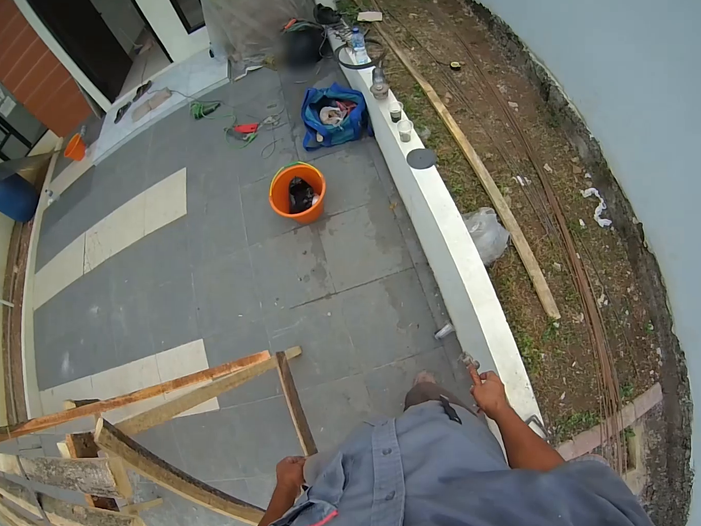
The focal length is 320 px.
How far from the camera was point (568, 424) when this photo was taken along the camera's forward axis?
3.329ft

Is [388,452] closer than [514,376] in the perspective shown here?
Yes

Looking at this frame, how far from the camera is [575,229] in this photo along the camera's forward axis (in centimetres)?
130.1

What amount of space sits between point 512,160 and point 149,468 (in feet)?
6.25

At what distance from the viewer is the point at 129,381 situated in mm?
1306

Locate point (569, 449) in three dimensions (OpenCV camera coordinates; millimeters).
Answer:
(949, 821, 971)

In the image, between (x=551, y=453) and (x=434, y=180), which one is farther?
(x=434, y=180)

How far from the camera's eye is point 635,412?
92.7 cm

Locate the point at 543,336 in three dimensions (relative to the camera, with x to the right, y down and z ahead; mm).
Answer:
(821, 311, 1159)

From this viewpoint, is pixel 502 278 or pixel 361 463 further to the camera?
pixel 502 278

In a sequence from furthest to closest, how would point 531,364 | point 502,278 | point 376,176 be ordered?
point 376,176 → point 502,278 → point 531,364

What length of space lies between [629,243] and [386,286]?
1.32 metres

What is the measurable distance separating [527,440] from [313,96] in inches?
72.68

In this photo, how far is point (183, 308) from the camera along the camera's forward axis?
1636 millimetres

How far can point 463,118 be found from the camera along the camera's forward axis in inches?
63.85

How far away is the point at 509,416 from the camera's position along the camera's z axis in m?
0.51

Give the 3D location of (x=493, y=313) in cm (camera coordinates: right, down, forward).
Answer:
(47.8, 16.9, 98.7)

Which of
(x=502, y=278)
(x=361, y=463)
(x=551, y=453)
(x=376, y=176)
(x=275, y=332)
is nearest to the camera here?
(x=361, y=463)

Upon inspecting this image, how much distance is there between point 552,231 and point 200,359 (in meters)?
1.94

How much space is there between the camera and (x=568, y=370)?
1.08 m

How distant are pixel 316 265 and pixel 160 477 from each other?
4.110 feet

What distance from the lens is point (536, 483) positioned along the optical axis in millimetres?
211

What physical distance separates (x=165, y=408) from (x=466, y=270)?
1.00 meters
